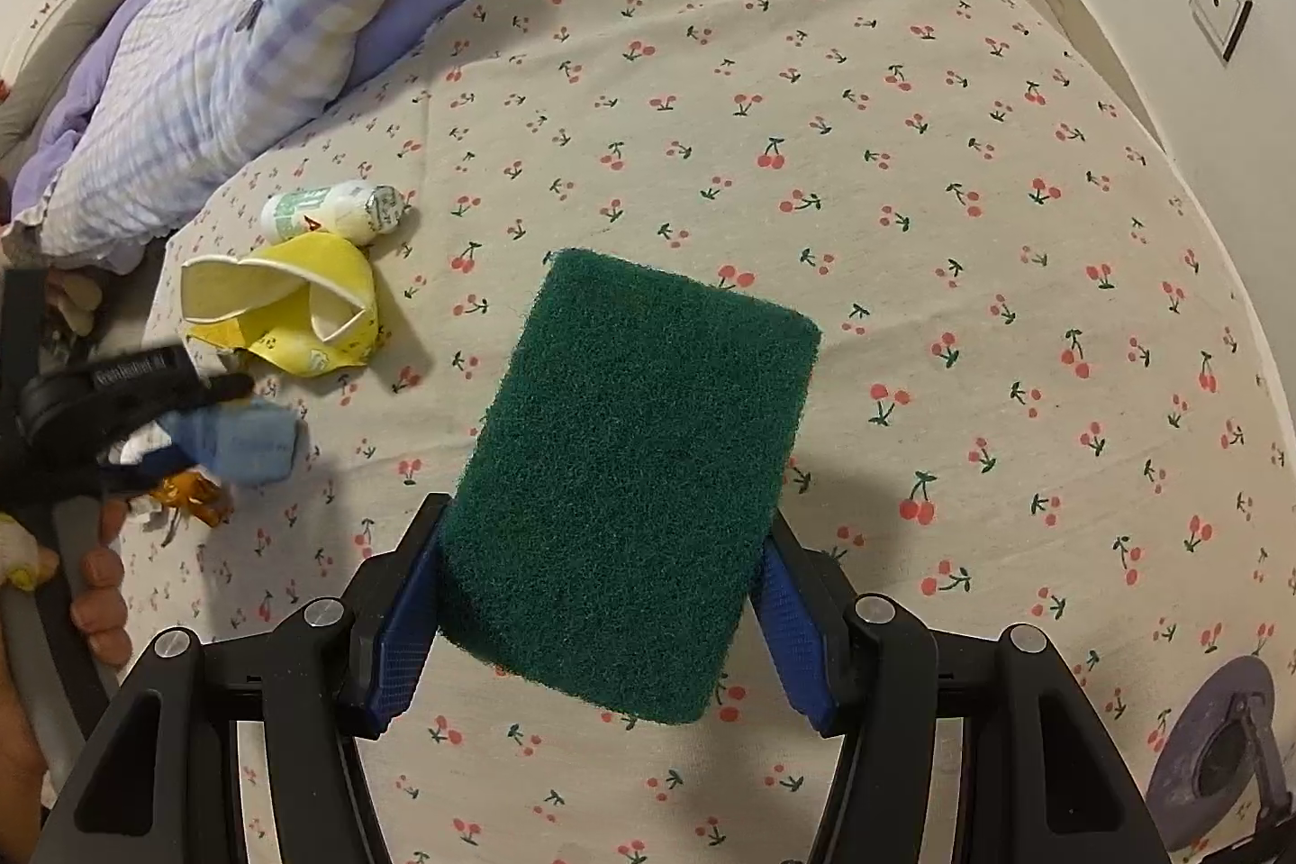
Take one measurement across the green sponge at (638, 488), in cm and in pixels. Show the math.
True size ≈ 5.6 cm
Opposite edges: (480, 434), (767, 533)
Size in the image = √((767 - 480)² + (533 - 434)²) = 304 px
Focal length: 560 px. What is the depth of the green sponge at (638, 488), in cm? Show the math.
Depth = focal length · true size / size in the image = 560 · 5.6 / 304 = 10.3 cm
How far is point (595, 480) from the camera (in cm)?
9.8
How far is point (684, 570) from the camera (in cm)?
9.2
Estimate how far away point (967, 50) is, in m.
0.210
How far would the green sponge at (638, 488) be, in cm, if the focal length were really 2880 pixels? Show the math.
Depth = focal length · true size / size in the image = 2880 · 5.6 / 304 = 53.1 cm
